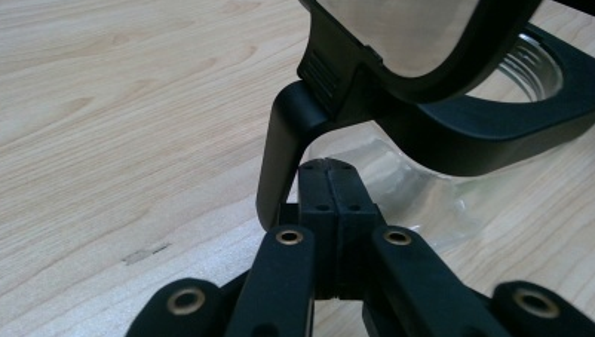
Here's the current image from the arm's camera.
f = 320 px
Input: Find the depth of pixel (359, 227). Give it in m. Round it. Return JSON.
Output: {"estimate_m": 0.08}
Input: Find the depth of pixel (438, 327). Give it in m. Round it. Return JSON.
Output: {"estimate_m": 0.05}
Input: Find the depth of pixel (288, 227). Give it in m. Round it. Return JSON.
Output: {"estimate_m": 0.08}
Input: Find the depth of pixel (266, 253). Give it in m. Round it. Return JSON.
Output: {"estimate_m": 0.07}
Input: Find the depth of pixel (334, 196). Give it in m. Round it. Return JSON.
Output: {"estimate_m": 0.09}
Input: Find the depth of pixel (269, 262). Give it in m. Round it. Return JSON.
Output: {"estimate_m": 0.07}
